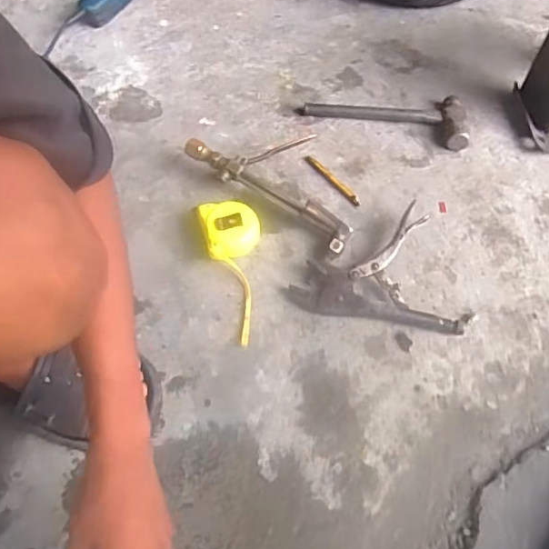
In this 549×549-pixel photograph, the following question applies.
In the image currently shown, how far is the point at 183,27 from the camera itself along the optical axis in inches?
37.05

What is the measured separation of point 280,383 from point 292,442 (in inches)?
2.55

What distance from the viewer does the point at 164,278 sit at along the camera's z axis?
69.5cm

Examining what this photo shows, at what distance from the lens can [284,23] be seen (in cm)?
96.6

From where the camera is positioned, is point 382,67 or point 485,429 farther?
point 382,67

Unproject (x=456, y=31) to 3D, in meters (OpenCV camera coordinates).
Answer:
(0.352, -0.470, 0.970)

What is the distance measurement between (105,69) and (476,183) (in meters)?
0.639

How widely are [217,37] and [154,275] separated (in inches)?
19.63

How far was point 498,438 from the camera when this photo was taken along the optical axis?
631 mm

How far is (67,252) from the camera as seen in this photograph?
222 millimetres

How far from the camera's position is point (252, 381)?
0.647 meters

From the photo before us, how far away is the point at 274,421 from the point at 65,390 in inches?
8.79

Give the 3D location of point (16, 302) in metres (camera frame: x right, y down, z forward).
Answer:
(-0.098, 0.009, 0.209)

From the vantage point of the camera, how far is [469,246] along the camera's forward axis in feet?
2.468

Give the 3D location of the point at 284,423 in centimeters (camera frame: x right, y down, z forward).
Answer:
(1.0, 15.7, 62.8)

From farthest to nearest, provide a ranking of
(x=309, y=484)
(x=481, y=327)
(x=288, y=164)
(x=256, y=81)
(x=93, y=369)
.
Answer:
1. (x=256, y=81)
2. (x=288, y=164)
3. (x=481, y=327)
4. (x=309, y=484)
5. (x=93, y=369)

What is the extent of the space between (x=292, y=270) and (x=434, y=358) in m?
0.205

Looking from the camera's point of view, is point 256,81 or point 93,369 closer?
point 93,369

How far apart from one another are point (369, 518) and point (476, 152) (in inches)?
21.66

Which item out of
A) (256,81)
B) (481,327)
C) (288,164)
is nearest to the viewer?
(481,327)

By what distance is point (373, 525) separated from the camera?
1.925ft

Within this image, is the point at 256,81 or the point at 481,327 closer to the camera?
the point at 481,327

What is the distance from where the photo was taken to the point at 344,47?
37.27 inches
